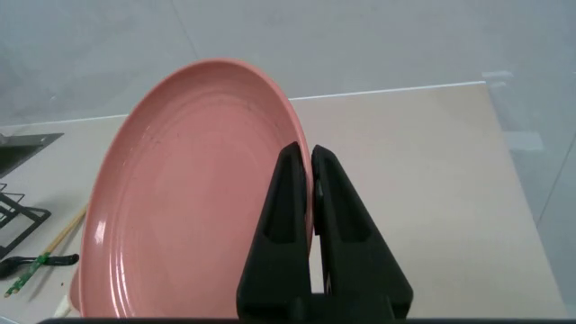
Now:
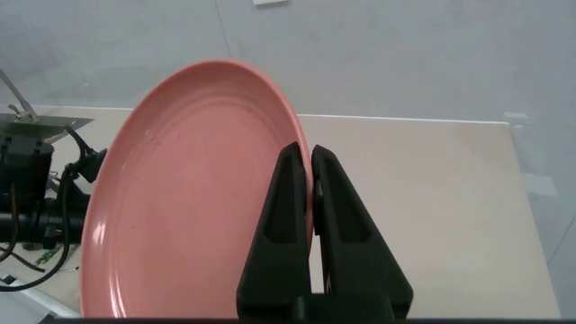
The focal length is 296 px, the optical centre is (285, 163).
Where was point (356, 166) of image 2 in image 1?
[335, 146]
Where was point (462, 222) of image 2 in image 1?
[447, 191]
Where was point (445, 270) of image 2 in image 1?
[433, 243]
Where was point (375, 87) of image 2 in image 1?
[347, 62]
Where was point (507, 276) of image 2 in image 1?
[496, 240]
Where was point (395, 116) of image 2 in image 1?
[371, 90]
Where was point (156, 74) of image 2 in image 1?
[121, 77]
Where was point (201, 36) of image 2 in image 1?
[159, 31]
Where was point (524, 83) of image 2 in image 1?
[496, 38]
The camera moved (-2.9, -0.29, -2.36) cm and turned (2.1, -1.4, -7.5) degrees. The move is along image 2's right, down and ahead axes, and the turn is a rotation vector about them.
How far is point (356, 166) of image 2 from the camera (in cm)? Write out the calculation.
Same point in image 1: (335, 146)
Lens distortion: small
With the camera's turn undone = (335, 146) rotated by (-2.1, 1.4, 7.5) degrees = (343, 164)
Shift in x = 343 - 356 = -13 px
Pixels from centre = 343 - 285 = 58 px
Depth = (focal length * move right - pixels from centre * move ahead) / shift = (296 * (-2.9) - 58 * (-2.36)) / (-13) = (-858.4 - (-136.88)) / (-13) = -721.52 / (-13) = 55.5 cm
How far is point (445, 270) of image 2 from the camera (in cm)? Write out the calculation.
Same point in image 1: (433, 243)
Lens distortion: small
With the camera's turn undone = (433, 243) rotated by (-2.1, 1.4, 7.5) degrees = (431, 275)
Shift in x = 431 - 445 = -14 px
Pixels from centre = 431 - 285 = 146 px
Depth = (focal length * move right - pixels from centre * move ahead) / shift = (296 * (-2.9) - 146 * (-2.36)) / (-14) = (-858.4 - (-344.56)) / (-14) = -513.84 / (-14) = 36.7 cm
